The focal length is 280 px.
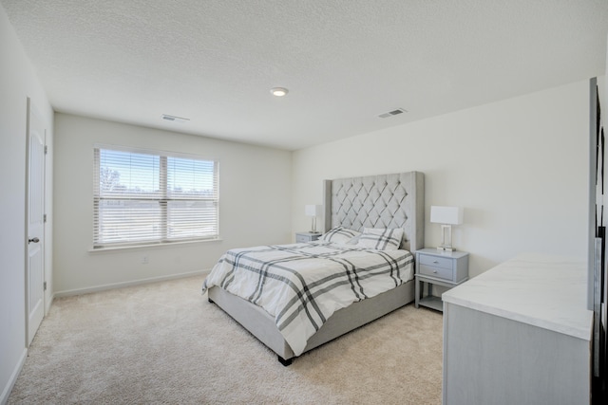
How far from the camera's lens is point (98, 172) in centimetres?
406

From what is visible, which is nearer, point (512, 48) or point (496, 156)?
point (512, 48)

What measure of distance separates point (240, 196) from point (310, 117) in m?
2.40

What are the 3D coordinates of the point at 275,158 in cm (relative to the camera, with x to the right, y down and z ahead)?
(-61, -95, 600)

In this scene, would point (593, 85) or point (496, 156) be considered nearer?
point (593, 85)

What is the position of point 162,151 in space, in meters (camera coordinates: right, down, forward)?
(-2.34, -0.85, 4.55)

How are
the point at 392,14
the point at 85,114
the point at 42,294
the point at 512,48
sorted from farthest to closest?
the point at 85,114, the point at 42,294, the point at 512,48, the point at 392,14

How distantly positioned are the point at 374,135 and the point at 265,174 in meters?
2.42

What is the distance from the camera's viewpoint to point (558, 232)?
9.26 ft

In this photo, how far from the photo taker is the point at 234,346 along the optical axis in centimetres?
252

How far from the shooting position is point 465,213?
138 inches

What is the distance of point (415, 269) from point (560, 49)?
2573 mm

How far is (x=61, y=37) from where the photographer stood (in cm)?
205

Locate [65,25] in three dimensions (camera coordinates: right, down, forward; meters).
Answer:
(-1.66, -1.24, 1.92)

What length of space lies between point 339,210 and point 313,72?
109 inches

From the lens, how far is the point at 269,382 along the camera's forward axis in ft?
6.62

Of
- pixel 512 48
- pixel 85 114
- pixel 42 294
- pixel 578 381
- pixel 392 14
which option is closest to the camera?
pixel 578 381

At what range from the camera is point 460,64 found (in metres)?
2.38

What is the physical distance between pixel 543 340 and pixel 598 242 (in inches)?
17.2

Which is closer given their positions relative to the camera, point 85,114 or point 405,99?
point 405,99

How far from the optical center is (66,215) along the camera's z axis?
3.82m

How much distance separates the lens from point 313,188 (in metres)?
5.69

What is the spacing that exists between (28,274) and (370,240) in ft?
12.2
